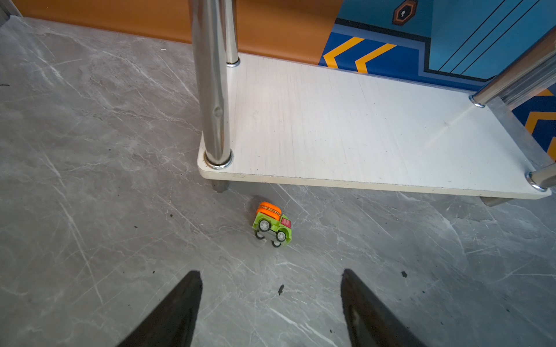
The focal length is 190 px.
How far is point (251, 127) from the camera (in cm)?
23.7
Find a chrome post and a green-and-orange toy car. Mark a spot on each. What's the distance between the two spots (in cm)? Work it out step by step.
Chrome post: at (497, 84), depth ≈ 33.5 cm
Green-and-orange toy car: at (271, 222), depth ≈ 22.7 cm
Gap across the image ≈ 43.5 cm
Depth gap = 33.5 − 22.7 = 10.8 cm
Distance = √(gap across the image² + depth gap²) = √(43.5² + 10.8²) = 44.8 cm
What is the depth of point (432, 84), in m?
0.53
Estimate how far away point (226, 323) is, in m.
0.20
